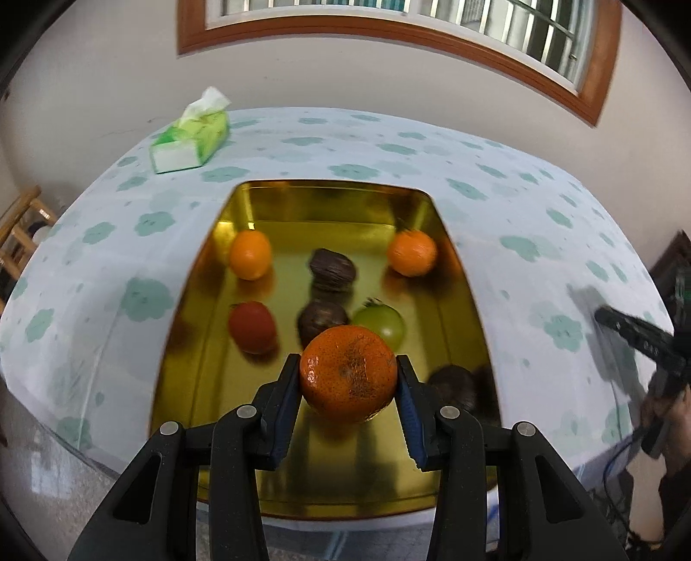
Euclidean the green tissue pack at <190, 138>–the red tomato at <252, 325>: 12.7 inches
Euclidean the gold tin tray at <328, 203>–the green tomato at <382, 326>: 5.1 inches
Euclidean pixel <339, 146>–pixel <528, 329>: 14.3 inches
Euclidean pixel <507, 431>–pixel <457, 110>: 35.1 inches
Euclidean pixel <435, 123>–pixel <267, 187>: 29.2 inches
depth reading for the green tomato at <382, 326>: 6.1 inches
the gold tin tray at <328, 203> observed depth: 9.1 inches
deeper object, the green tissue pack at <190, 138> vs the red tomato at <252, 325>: the green tissue pack
